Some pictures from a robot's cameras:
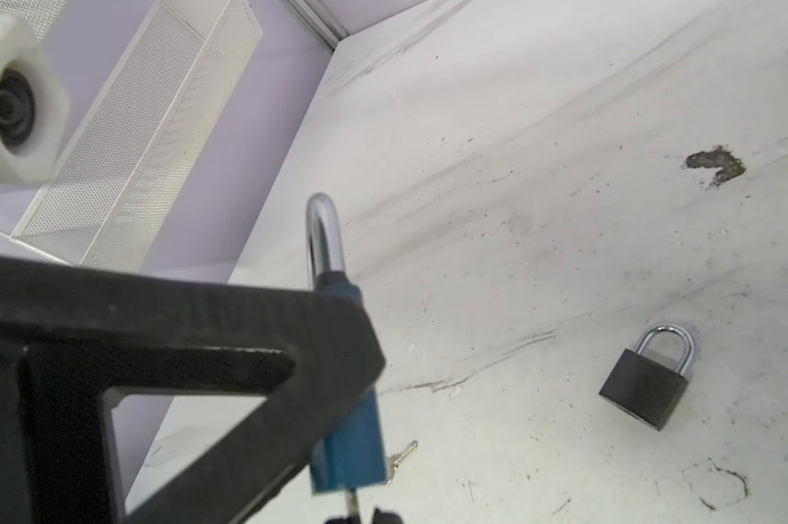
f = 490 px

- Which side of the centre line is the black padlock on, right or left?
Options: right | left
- right
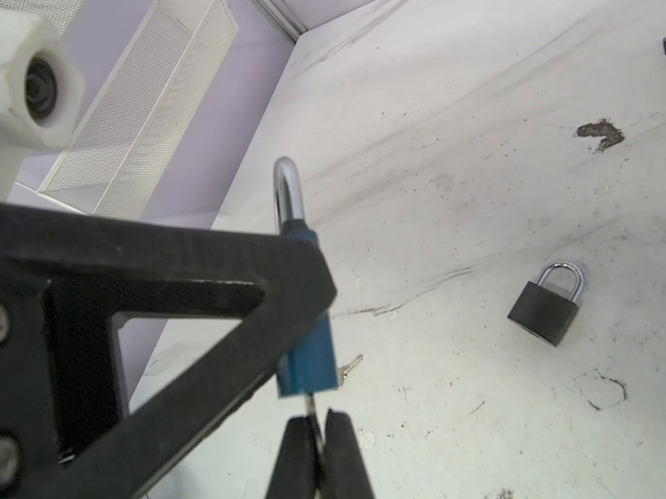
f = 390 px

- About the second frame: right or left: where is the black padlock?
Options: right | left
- right
